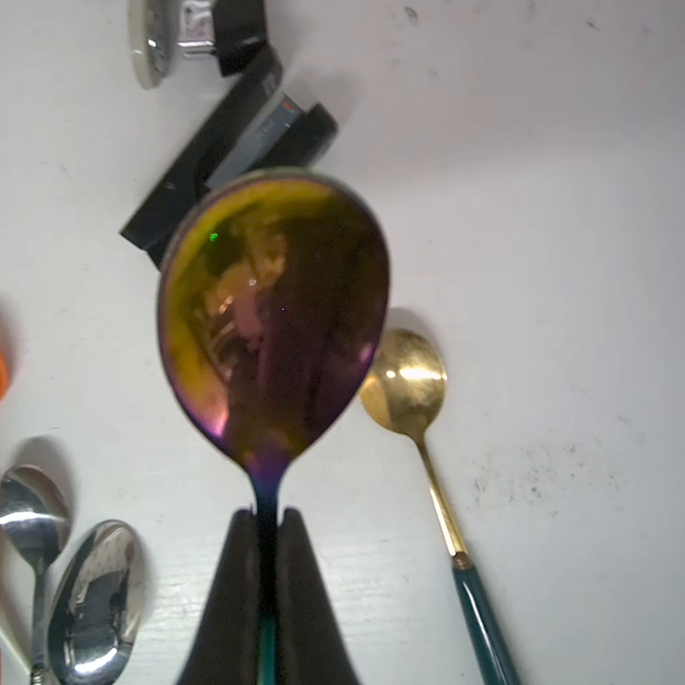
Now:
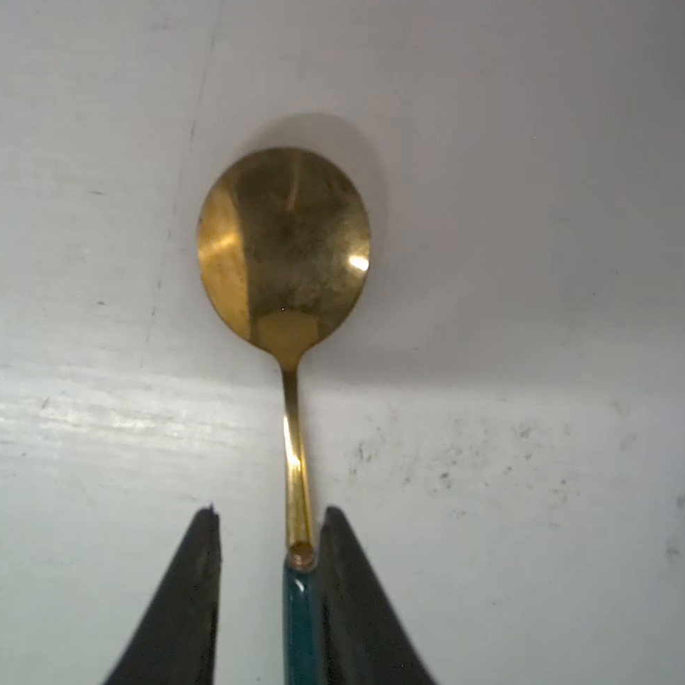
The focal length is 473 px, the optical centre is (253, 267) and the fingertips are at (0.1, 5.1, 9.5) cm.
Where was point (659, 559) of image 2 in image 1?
out of view
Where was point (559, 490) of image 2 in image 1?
[611, 483]
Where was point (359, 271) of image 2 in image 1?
[442, 380]
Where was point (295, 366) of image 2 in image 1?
[422, 440]
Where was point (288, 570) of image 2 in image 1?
[456, 572]
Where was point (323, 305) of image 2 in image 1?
[427, 402]
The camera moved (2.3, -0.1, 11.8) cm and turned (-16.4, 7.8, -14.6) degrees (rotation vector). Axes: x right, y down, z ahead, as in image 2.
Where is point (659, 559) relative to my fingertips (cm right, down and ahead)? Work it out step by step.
In image 1: out of view, so can't triangulate
Depth by eye ≈ 13.9 cm
Right of the camera ≈ 12.0 cm
Down from the camera ≈ 8.0 cm
Offset = (right, down, depth) − fingertips = (12.0, 8.0, 13.9) − (0.1, 5.1, 9.5) = (11.9, 2.9, 4.4) cm
If I closed now, would that point be between the fingertips? no
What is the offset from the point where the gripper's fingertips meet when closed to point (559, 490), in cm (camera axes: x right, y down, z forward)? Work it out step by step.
In image 1: (611, 483)
Lens distortion: small, but non-square pixels can throw off triangulation
Depth by eye ≈ 13.3 cm
Right of the camera ≈ 8.6 cm
Down from the camera ≈ 5.9 cm
Offset = (right, down, depth) − fingertips = (8.6, 5.9, 13.3) − (0.1, 5.1, 9.5) = (8.5, 0.8, 3.8) cm
If I closed now, would that point be between the fingertips? no
